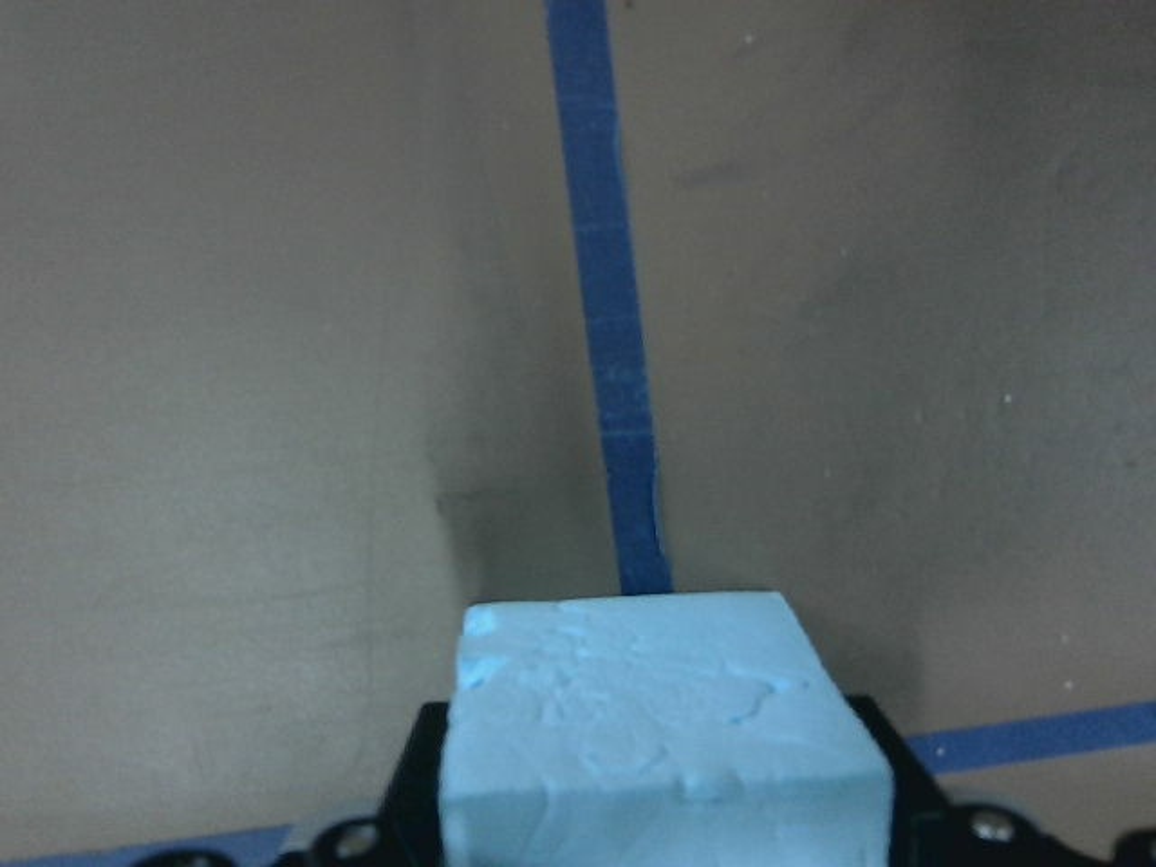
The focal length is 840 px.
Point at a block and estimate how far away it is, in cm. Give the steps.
Location: (661, 723)
Endpoints: (448, 729), (864, 729)
Span in pixels = 864 - 448 = 416 px
Physical span ≈ 5.8 cm
Depth = focal length * physical span / span in pixels = 840 * 5.8 / 416 = 11.7 cm
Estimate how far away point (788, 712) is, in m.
0.12
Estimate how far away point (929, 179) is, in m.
0.15
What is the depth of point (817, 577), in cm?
16.4
